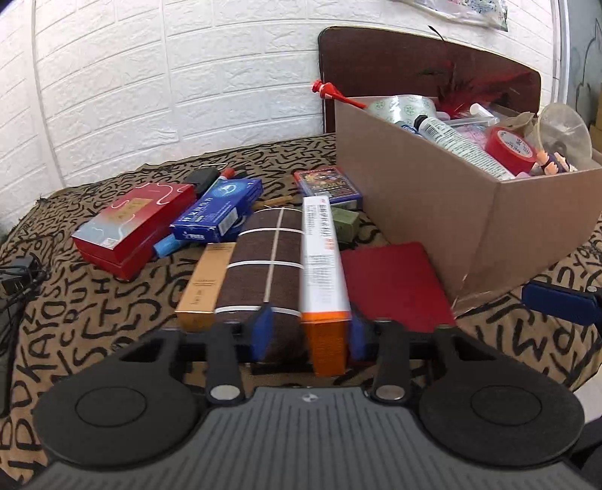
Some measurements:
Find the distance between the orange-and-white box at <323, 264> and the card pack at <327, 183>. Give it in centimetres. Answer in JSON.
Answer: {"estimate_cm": 19.3}
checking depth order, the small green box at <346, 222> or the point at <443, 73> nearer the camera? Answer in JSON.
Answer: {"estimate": "small green box at <346, 222>"}
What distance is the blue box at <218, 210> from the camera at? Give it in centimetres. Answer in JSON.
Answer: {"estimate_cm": 25.4}
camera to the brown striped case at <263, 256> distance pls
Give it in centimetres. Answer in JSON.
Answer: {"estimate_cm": 19.9}
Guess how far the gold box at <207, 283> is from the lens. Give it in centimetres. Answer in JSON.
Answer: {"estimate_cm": 19.7}
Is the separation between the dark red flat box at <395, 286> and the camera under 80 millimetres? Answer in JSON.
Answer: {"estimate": false}
